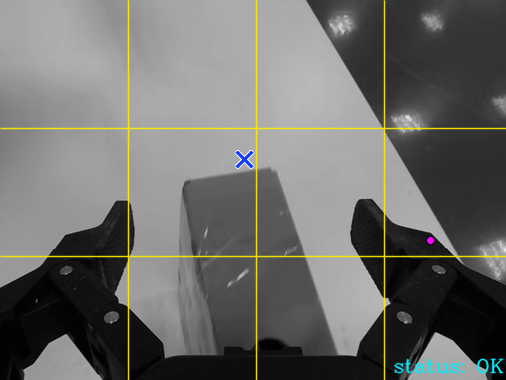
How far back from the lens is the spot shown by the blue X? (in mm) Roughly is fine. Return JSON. {"answer_mm": 471}
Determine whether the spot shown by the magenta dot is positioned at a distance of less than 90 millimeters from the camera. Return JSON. {"answer": false}
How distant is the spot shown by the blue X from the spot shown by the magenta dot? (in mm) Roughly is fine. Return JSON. {"answer_mm": 364}
